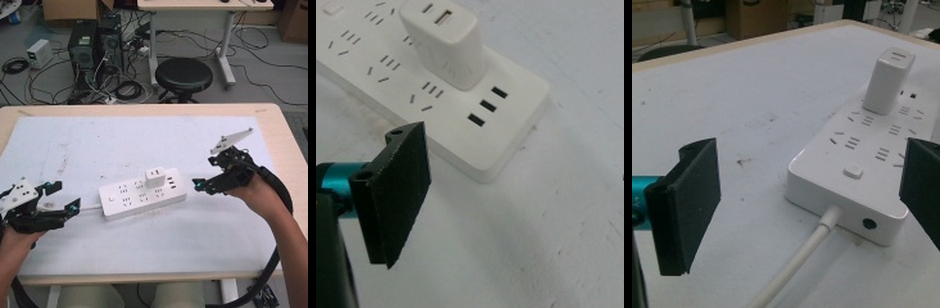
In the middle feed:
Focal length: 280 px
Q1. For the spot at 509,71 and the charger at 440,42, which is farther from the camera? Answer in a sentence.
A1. That would be the spot at 509,71.

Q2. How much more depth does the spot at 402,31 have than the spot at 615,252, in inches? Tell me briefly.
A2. About 2 inches further away.

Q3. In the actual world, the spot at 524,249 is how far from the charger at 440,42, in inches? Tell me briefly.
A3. Somewhere around 6 inches.

